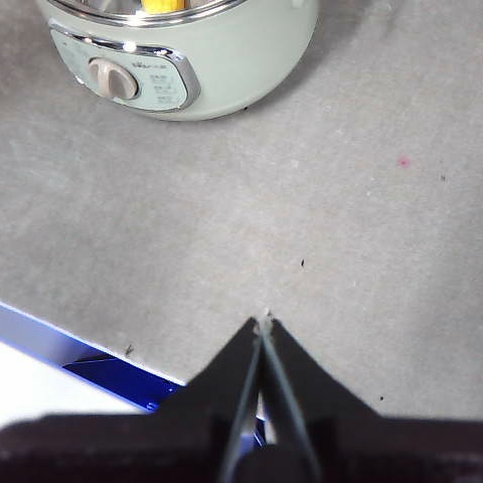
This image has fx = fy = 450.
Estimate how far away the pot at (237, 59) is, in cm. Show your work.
Real span ≈ 20.2 cm
Opposite edges: (62, 60), (299, 60)
Span in pixels = 299 − 62 = 237 px
Distance = focal length × real span / span in pixels = 450 × 20.2 / 237 = 38.4 cm
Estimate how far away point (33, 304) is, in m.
0.393
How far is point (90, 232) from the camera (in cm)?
41.1
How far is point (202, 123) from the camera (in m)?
0.439
